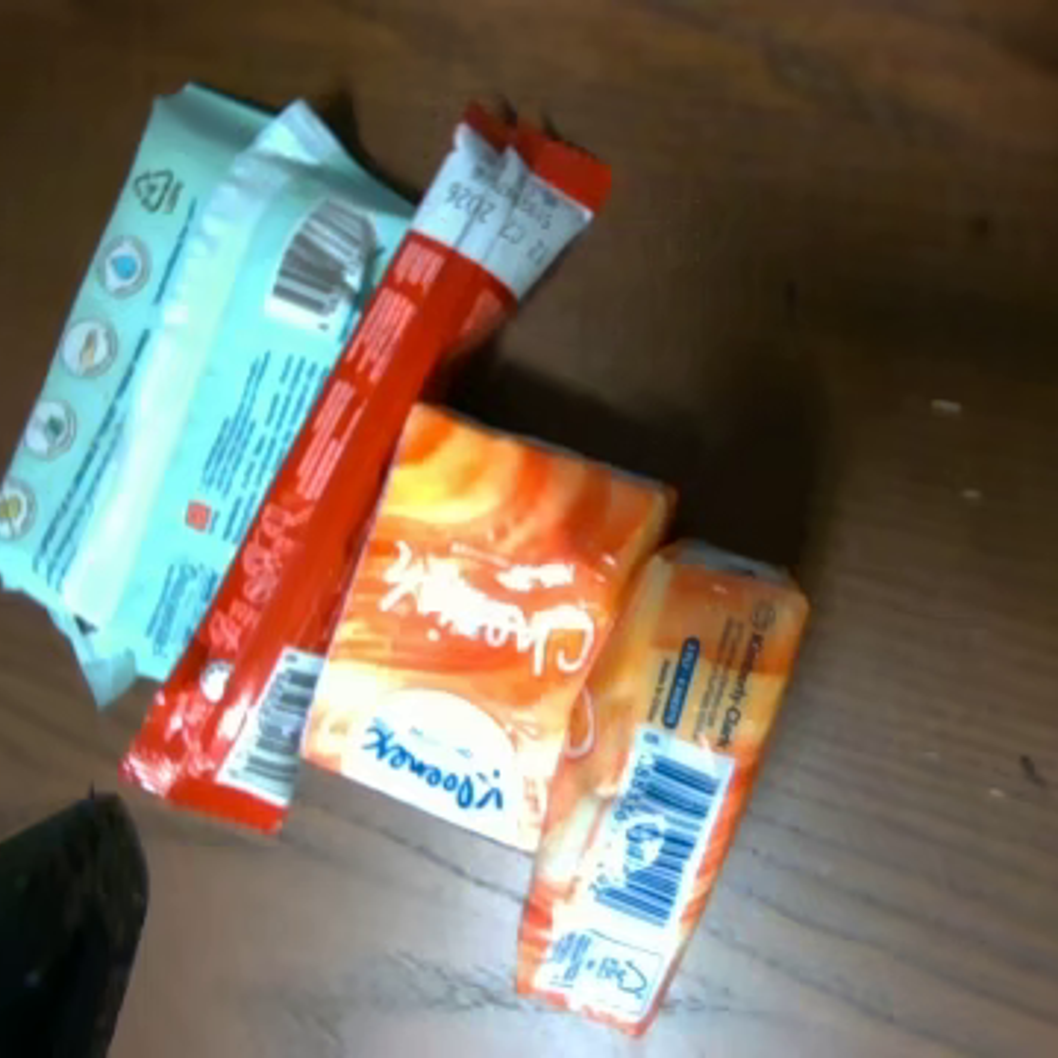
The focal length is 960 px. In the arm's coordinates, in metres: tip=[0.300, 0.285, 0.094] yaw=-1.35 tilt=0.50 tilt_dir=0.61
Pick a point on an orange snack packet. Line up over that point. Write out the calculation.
Orange snack packet: at (680, 703)
Where the gripper would land: (673, 764)
Offset right in the picture ≈ 0.001 m
Offset up in the picture ≈ 0.009 m
Picture right, in the arm's axes = (cos(yaw), sin(yaw)) = (cos(-1.35), sin(-1.35)) = (0.219, -0.976)
Picture up, in the arm's axes = (-sin(yaw), cos(yaw)) = (0.976, 0.219)
Move = offset right × picture right + offset up × picture up = 0.001 × (0.219, -0.976) + 0.009 × (0.976, 0.219) = (0.009, 0.001) m
Goal = tip + move = (0.300, 0.285) + (0.009, 0.001) = (0.309, 0.286) m
Length of the move = √(0.009² + 0.001²) = 0.009 m
Already lined up (within 0.02 m)? 0.009 < 0.02, so yes
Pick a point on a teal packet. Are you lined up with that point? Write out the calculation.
Teal packet: at (254, 230)
Where the gripper would land: (673, 764)
Offset right in the picture ≈ -0.089 m
Offset up in the picture ≈ 0.097 m
Picture right, in the arm's axes = (cos(yaw), sin(yaw)) = (cos(-1.35), sin(-1.35)) = (0.219, -0.976)
Picture up, in the arm's axes = (-sin(yaw), cos(yaw)) = (0.976, 0.219)
Move = offset right × picture right + offset up × picture up = -0.089 × (0.219, -0.976) + 0.097 × (0.976, 0.219) = (0.075, 0.108) m
Goal = tip + move = (0.300, 0.285) + (0.075, 0.108) = (0.375, 0.393) m
Length of the move = √(0.075² + 0.108²) = 0.131 m
Lined up (within 0.02 m)? 0.131 ≥ 0.02, so no
